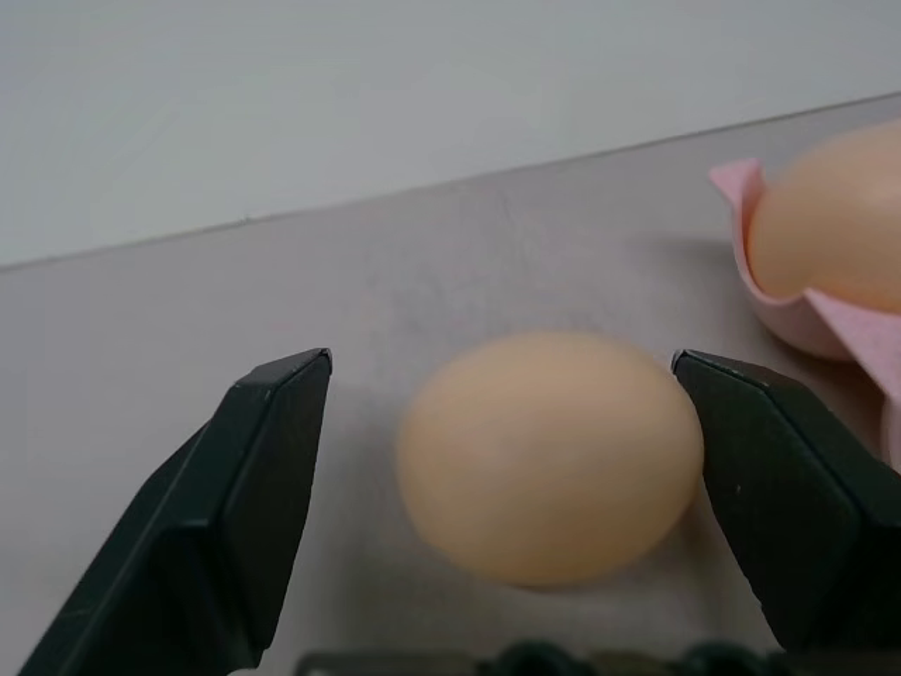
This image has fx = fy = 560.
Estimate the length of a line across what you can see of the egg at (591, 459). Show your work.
True size ≈ 4.4 cm
Edge pixels: (397, 459), (701, 459)
Size in the image = 701 − 397 = 304 px
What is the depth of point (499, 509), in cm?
7.2
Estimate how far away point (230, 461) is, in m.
0.065
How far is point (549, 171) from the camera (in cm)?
15.7
